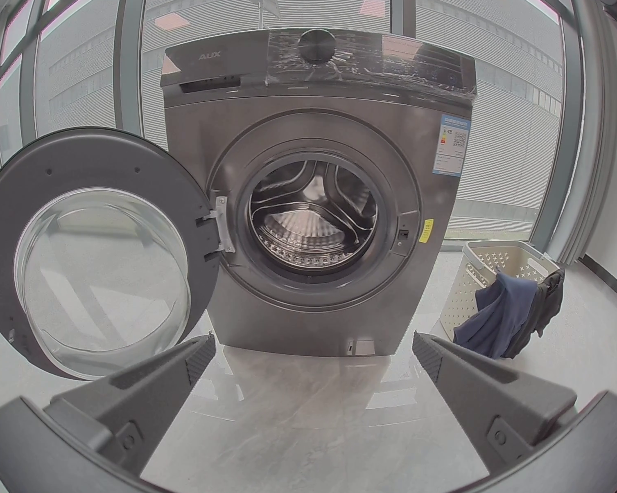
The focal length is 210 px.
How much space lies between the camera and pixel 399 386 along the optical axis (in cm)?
56.8

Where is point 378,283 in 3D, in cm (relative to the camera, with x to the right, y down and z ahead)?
(16.6, 8.9, 49.2)

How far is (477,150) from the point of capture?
100.1 centimetres

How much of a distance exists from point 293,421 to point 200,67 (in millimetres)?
827

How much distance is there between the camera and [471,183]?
1116mm

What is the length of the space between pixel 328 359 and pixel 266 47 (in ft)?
2.684

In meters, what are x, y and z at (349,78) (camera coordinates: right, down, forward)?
(0.065, -0.265, 0.274)

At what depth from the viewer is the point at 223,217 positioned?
1.407 ft

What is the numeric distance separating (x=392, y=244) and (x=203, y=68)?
1.640 feet

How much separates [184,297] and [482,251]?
3.044 feet

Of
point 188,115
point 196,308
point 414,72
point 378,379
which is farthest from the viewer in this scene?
point 378,379

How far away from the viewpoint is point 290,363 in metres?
0.647

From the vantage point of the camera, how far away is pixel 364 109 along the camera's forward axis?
0.303 m

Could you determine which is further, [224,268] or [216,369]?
[216,369]

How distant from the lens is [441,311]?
2.716 ft

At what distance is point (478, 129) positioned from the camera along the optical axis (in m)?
0.933

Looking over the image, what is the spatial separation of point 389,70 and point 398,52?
4.0cm

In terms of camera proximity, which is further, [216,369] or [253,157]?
[216,369]

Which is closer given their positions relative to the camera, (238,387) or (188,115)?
(188,115)

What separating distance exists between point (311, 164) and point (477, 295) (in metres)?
0.653

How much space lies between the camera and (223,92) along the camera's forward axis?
296 millimetres

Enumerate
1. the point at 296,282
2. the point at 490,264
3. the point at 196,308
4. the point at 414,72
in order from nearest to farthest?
the point at 414,72
the point at 196,308
the point at 296,282
the point at 490,264

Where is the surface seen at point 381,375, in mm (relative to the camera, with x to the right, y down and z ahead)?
(231, 416, 607)
